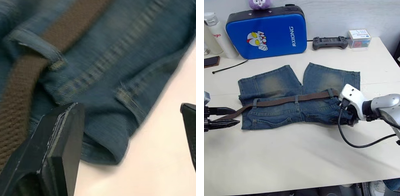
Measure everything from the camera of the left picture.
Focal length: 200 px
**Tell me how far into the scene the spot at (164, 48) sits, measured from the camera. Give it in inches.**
About 8.5 inches

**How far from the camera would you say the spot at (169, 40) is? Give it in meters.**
About 0.218 meters

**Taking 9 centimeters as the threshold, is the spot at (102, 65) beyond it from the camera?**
Yes

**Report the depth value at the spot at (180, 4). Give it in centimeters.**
About 22.8 centimeters

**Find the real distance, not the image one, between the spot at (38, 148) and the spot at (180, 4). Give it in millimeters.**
About 236 millimeters

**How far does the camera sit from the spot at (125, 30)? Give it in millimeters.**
About 214 millimeters

